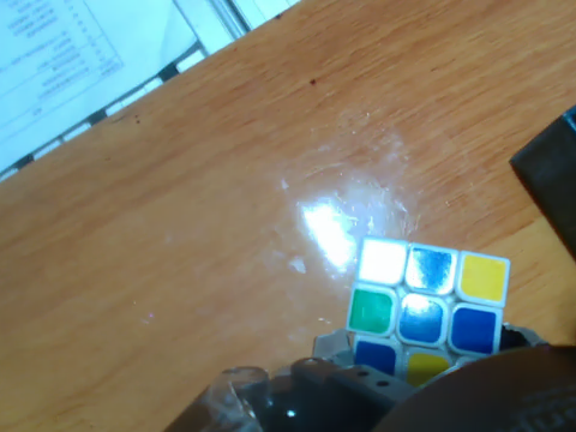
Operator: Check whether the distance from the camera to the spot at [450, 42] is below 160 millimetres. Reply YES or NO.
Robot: NO.
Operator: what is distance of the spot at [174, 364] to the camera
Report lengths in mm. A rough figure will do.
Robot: About 274 millimetres.
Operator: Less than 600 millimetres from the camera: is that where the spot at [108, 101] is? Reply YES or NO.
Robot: YES.
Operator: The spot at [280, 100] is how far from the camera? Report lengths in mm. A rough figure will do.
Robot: About 288 millimetres.
